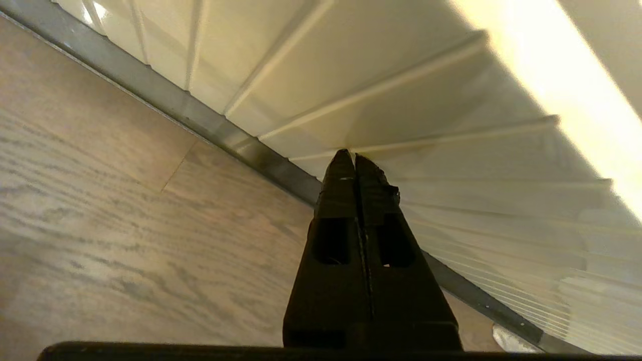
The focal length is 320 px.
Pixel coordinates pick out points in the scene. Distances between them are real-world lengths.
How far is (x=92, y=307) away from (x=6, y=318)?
0.252ft

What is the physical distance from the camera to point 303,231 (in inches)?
19.41

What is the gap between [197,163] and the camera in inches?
16.93

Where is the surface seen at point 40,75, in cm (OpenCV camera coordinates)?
(-31.9, -12.1, 35.9)

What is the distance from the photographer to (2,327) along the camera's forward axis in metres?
0.35

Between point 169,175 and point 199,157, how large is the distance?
4.4 cm

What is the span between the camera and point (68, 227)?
0.37 m

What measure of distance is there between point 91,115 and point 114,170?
7.0 cm

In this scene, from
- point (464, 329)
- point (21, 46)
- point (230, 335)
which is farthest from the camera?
point (464, 329)

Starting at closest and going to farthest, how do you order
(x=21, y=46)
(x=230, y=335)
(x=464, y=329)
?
(x=21, y=46), (x=230, y=335), (x=464, y=329)

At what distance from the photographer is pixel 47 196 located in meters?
0.36

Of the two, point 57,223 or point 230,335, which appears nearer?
point 57,223

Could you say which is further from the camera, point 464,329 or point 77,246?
point 464,329

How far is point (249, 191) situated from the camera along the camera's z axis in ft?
1.51

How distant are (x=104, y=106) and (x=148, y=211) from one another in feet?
0.45

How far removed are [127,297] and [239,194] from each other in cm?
18.8

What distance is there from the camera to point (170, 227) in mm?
417

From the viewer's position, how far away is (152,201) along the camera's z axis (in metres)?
0.41

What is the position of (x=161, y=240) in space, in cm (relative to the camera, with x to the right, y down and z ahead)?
(-20.8, 7.4, 41.3)

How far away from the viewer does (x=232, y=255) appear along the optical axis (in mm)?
451

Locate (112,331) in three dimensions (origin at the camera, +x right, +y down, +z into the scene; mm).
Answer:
(-258, 182, 391)

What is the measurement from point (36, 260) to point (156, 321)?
0.15 m
